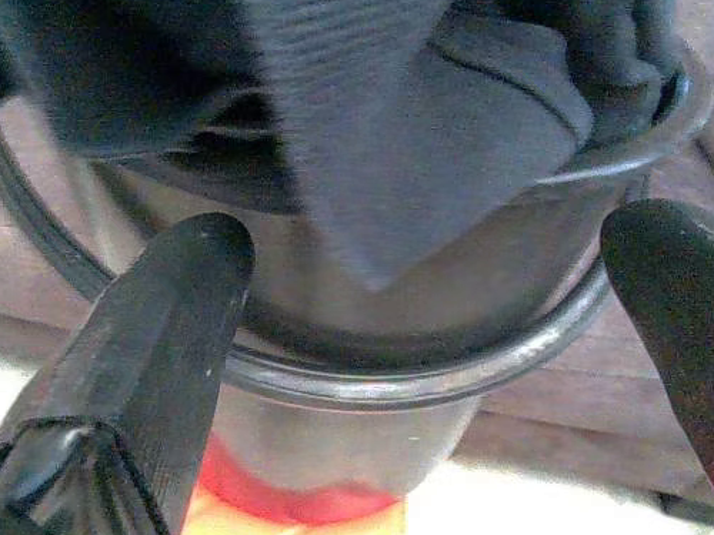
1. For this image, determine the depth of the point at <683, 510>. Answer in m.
0.841 metres
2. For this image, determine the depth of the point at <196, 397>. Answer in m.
0.071 metres
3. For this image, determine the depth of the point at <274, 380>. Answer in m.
0.189 metres
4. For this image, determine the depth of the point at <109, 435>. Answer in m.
0.057 metres
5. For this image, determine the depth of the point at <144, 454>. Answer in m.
0.060 metres
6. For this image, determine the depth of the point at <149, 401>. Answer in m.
0.061 metres
